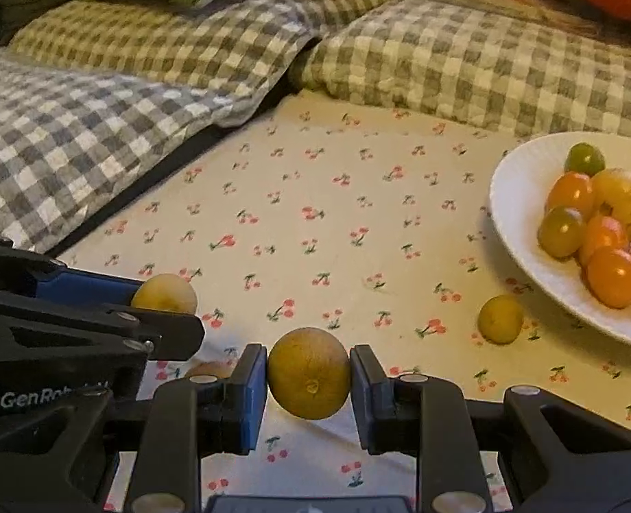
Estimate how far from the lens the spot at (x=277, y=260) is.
Estimated at 332 millimeters.

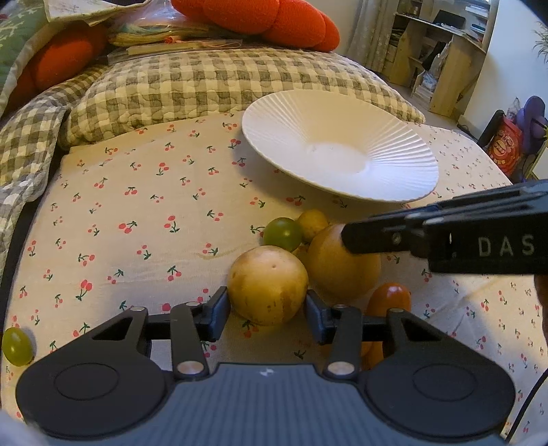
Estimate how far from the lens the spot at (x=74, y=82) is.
Estimated at 301 millimeters.

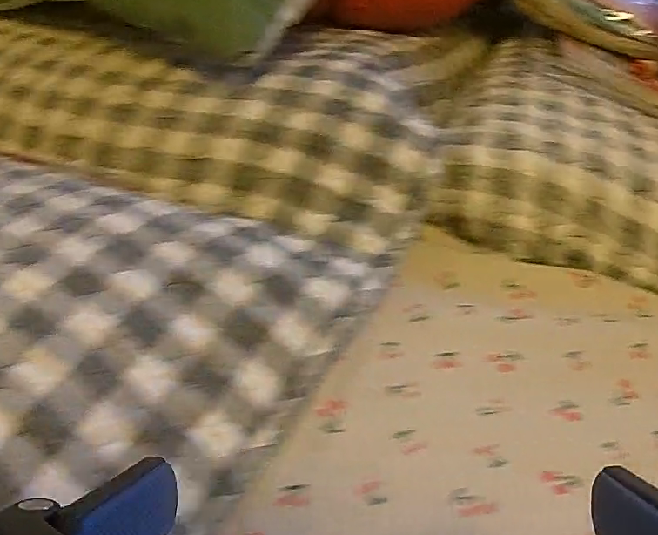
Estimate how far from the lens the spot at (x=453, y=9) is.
Estimated at 548 millimeters.

